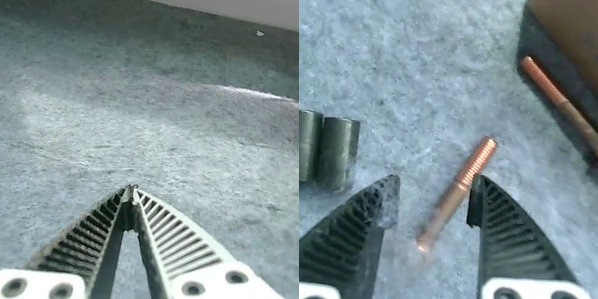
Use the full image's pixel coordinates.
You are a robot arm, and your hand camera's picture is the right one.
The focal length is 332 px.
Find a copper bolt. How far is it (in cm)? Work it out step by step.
Pixel: (457, 191)
Endpoints: (418, 247), (493, 138)
Apparent size = sqrt((493 - 418)^2 + (247 - 138)^2) = 132 px
Physical size ≈ 6.6 cm
Depth = focal length * physical size / apparent size = 332 * 6.6 / 132 = 16.6 cm
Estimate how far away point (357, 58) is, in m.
0.18
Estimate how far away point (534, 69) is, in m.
0.17
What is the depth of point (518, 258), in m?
0.09
